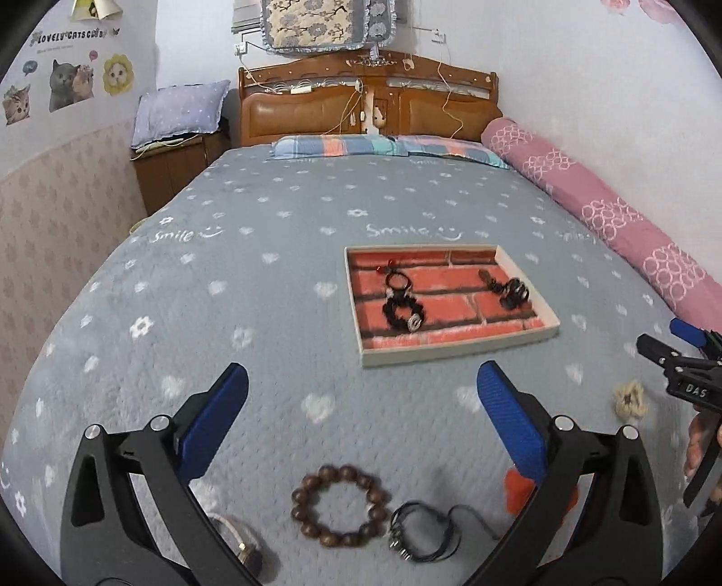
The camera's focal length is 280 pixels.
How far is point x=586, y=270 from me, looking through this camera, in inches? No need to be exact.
The depth is 22 in.
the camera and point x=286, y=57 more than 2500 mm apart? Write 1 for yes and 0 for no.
0
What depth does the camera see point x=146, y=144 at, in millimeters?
It's roughly 1206 mm from the lens.
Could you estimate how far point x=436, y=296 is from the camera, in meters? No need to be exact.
I'd say 0.46 m.
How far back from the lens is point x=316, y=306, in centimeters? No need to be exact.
That's 44 cm.
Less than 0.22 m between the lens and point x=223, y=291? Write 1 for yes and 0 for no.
0
